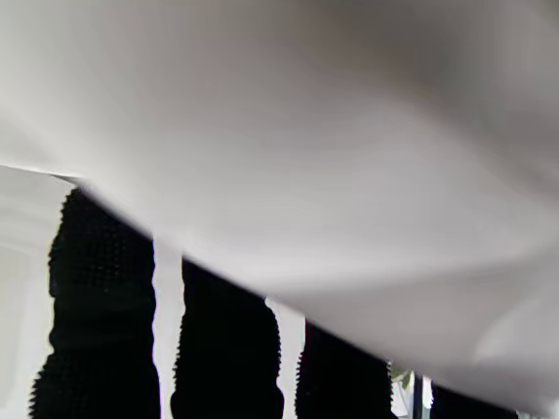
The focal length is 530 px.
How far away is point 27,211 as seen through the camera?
1.416 ft

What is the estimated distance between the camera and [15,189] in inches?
16.78

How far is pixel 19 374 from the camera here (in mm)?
407

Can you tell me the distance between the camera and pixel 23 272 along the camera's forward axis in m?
0.424

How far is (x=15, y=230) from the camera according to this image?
42.3cm

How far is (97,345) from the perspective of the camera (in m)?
0.095

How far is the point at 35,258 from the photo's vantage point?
0.433 metres

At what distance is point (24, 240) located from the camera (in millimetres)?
428
